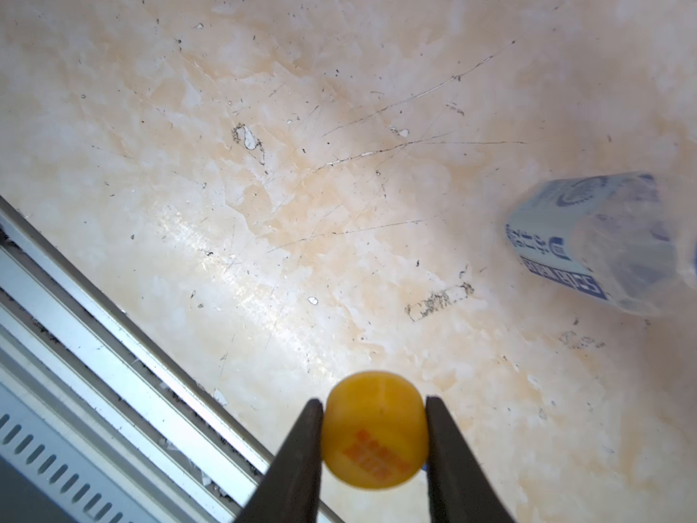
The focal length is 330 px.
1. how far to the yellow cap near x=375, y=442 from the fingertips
About 1.4 cm.
